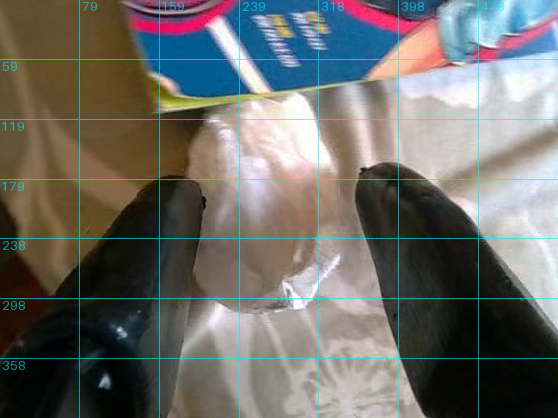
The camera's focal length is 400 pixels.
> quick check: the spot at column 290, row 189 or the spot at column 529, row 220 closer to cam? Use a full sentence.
Between the spot at column 529, row 220 and the spot at column 290, row 189, the nearer to the camera turns out to be the spot at column 290, row 189.
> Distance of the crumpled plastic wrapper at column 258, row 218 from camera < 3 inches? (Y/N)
N.
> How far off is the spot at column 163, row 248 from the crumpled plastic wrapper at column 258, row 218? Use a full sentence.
The crumpled plastic wrapper at column 258, row 218 and the spot at column 163, row 248 are 1.3 inches apart.
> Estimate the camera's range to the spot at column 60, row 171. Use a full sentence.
The camera sees the spot at column 60, row 171 at a depth of 4.3 inches.
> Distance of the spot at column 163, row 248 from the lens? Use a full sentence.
The camera is separated from the spot at column 163, row 248 by 2.7 inches.
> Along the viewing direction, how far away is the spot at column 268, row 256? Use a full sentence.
By my estimate, the spot at column 268, row 256 is 4.0 inches from the camera.
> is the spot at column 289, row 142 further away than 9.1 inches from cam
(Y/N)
N.
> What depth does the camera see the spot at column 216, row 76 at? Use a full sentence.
Seen from the camera, the spot at column 216, row 76 lies at a depth of 3.7 inches.
